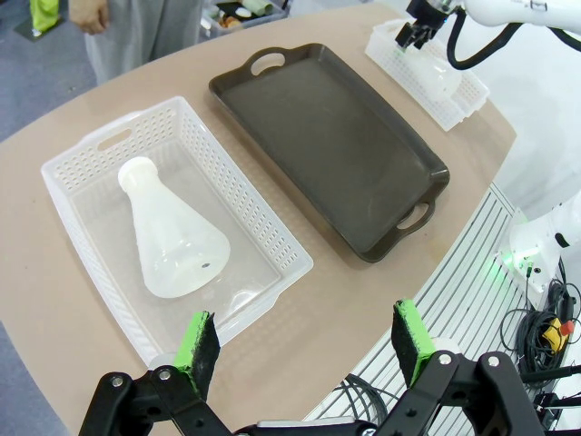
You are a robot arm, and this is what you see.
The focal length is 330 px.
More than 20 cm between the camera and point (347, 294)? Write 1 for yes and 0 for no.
1
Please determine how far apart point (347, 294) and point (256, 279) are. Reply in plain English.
Straight-line distance, point (347, 294) to point (256, 279): 13.0 cm.
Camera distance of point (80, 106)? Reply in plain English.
The z-distance from the camera to point (80, 106) is 43.7 cm.
